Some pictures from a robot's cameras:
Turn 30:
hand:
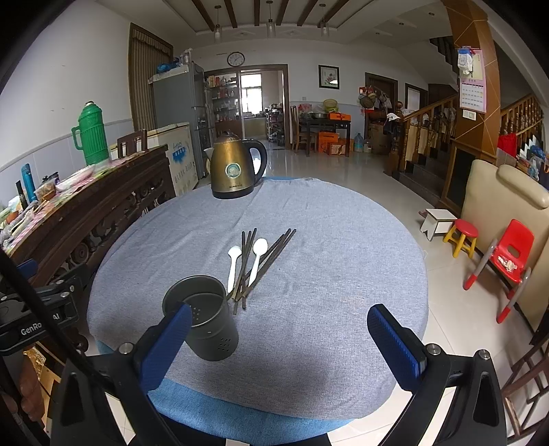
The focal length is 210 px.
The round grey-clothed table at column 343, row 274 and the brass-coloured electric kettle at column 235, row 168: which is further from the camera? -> The farther one is the brass-coloured electric kettle.
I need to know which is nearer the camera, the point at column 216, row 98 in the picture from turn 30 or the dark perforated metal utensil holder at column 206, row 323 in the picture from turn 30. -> Pretty sure it's the dark perforated metal utensil holder at column 206, row 323 in the picture from turn 30.
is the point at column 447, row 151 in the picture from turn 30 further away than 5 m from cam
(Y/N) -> N
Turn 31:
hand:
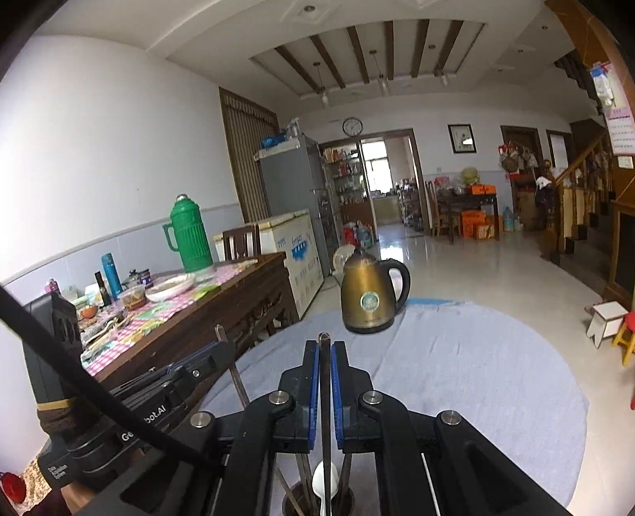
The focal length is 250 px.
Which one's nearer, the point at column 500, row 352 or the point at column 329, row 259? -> the point at column 500, row 352
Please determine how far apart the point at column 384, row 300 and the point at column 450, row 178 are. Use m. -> They're about 4.23 m apart.
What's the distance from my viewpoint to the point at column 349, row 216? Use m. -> Around 4.63 m.
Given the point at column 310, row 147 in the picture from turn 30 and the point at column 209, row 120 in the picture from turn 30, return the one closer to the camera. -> The point at column 209, row 120 in the picture from turn 30, I think.
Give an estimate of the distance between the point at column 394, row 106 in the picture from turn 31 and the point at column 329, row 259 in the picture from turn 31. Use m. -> 3.12 m
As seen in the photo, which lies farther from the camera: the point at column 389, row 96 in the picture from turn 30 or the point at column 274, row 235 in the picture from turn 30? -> The point at column 389, row 96 in the picture from turn 30 is farther.
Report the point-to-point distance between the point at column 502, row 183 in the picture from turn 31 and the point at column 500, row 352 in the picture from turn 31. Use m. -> I get 4.69 m.
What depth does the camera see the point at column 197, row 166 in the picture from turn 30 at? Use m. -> Roughly 2.61 m from the viewpoint.
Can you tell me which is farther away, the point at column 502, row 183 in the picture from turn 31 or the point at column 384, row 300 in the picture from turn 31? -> Probably the point at column 502, row 183 in the picture from turn 31.
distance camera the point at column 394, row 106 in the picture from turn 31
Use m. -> About 3.84 m.
